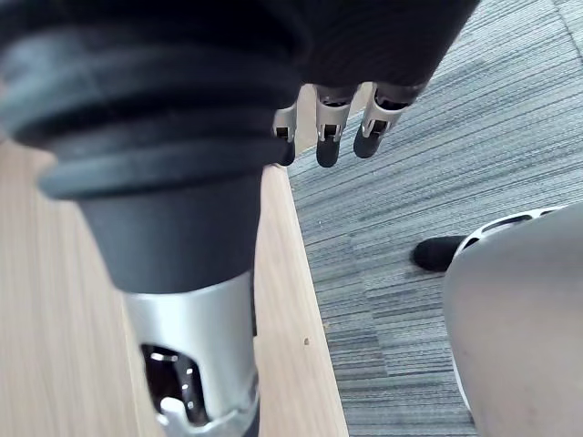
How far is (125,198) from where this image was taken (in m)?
0.048

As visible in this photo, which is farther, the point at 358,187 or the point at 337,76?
the point at 358,187

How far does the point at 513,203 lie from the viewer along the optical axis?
0.486 meters

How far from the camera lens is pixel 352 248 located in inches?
24.23

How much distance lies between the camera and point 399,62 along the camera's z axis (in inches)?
3.13

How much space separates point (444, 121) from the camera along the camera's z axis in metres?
0.546

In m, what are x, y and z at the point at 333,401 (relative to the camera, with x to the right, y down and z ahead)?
(0.106, 0.362, 0.575)

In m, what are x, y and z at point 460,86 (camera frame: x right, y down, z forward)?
(0.351, -0.286, 0.536)

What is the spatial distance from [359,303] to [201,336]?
58.9 cm

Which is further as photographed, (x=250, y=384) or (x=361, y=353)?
(x=361, y=353)

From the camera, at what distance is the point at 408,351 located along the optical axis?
545 millimetres

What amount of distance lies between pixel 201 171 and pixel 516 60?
70.5 centimetres

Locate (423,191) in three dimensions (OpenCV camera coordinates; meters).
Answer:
(0.285, -0.080, 0.555)

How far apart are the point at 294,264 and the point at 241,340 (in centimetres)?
55.8

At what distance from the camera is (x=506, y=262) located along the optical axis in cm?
15.3

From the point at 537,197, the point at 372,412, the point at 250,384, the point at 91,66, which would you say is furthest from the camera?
the point at 372,412

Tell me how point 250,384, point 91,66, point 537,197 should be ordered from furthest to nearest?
point 537,197
point 250,384
point 91,66

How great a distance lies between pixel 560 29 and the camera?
0.464 m

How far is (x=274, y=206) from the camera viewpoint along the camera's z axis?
2.117 feet

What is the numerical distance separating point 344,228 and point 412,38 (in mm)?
568

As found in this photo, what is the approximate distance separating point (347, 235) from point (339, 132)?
1.555 ft

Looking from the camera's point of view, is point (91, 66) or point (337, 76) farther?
point (337, 76)

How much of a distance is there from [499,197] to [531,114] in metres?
0.158
